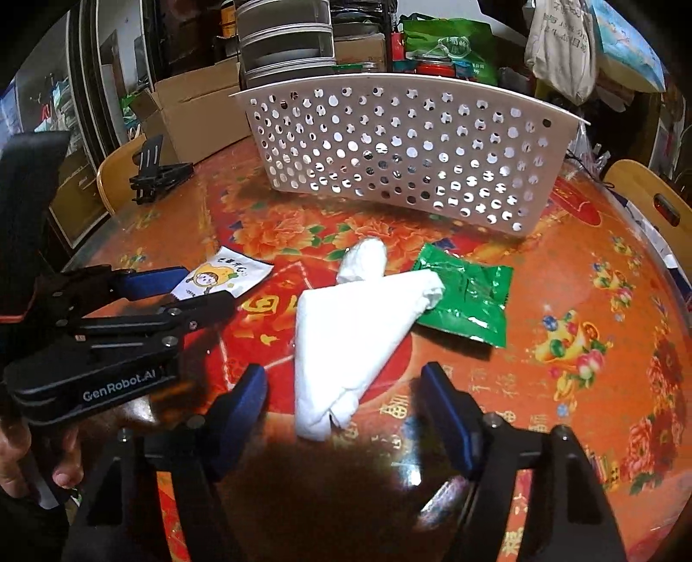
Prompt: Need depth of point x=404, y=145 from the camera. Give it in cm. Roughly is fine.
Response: 17

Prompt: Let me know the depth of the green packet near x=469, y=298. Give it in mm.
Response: 142

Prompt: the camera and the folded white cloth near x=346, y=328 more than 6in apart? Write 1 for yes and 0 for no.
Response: 0

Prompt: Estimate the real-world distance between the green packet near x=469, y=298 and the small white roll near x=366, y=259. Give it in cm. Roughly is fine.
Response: 7

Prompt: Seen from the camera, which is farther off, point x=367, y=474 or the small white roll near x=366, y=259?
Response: small white roll near x=366, y=259

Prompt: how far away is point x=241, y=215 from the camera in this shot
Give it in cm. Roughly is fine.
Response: 26

